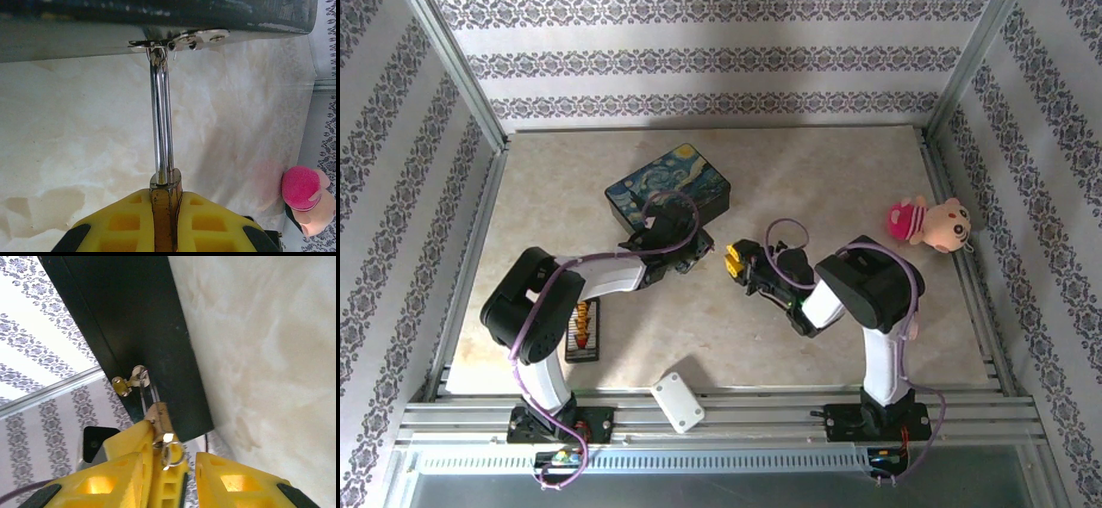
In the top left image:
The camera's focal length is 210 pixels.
In the comparison of the small brass-gold padlock @ (166,184) and the metal hasp @ (181,41), the gripper's nearest is the small brass-gold padlock.
